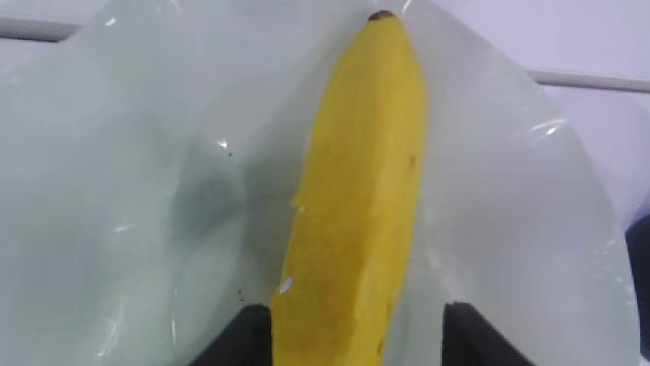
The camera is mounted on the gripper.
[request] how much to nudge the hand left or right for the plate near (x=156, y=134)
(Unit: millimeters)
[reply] 62 mm to the left
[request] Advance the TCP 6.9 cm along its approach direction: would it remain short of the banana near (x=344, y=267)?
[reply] nope
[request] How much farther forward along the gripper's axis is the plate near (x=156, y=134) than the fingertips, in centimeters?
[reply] 6.1 cm
